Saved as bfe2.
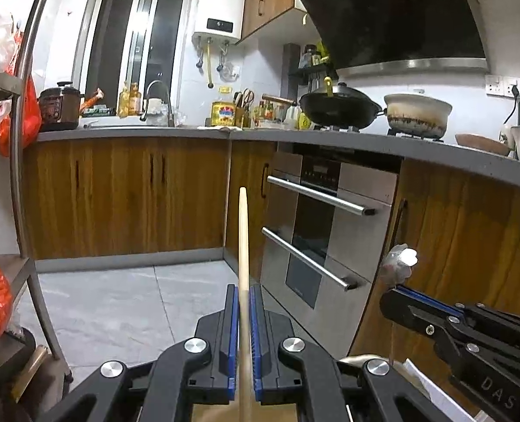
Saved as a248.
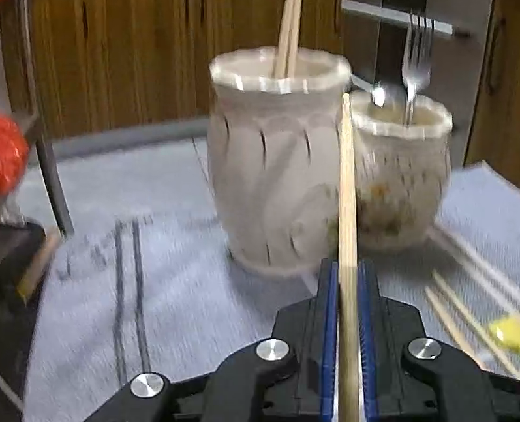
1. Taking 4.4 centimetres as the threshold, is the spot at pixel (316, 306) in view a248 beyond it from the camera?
Yes
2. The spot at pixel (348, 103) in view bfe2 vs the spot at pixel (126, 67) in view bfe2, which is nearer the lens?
spot at pixel (348, 103) in view bfe2
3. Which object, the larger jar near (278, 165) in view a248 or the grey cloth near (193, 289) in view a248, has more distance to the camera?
grey cloth
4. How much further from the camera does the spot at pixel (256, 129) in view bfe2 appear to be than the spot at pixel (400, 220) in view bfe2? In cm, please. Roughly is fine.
59
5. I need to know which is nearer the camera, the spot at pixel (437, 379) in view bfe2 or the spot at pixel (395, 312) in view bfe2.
spot at pixel (395, 312) in view bfe2
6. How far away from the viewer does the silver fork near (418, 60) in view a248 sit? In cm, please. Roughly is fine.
28
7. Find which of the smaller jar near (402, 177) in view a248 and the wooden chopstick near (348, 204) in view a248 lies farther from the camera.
smaller jar
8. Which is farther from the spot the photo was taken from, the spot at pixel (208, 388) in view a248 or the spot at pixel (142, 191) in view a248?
spot at pixel (142, 191) in view a248
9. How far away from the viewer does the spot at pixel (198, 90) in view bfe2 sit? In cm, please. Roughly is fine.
181
